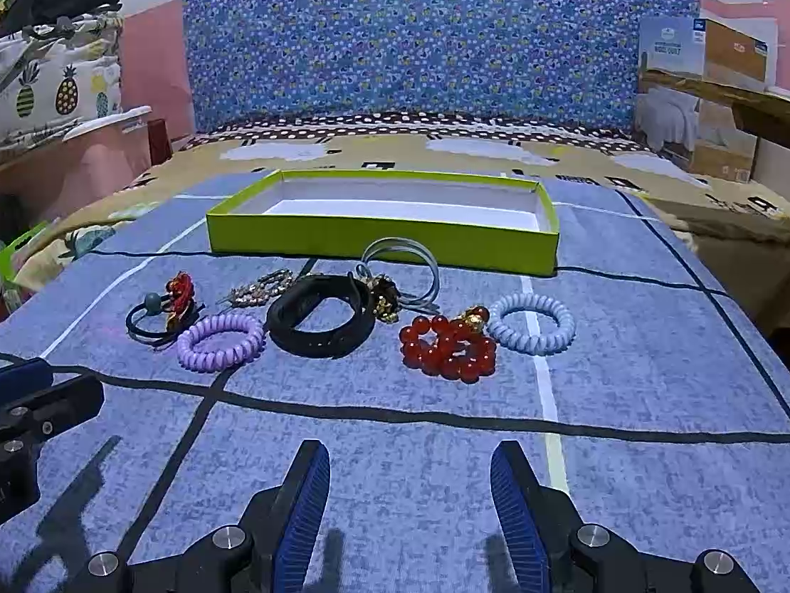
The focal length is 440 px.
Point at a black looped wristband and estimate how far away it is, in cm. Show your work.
Pixel: (304, 294)
Edge pixels: (266, 316), (374, 316)
Span in the image = 374 − 266 = 108 px
Actual span ≈ 5.9 cm
Distance = focal length × actual span / span in the image = 440 × 5.9 / 108 = 24.0 cm
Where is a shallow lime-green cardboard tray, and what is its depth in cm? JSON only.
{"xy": [233, 233], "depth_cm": 32.4}
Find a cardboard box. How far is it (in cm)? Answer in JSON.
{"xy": [688, 130], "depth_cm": 101.9}
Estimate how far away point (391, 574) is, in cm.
12.8
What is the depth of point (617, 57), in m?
1.204
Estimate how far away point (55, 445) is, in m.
0.158
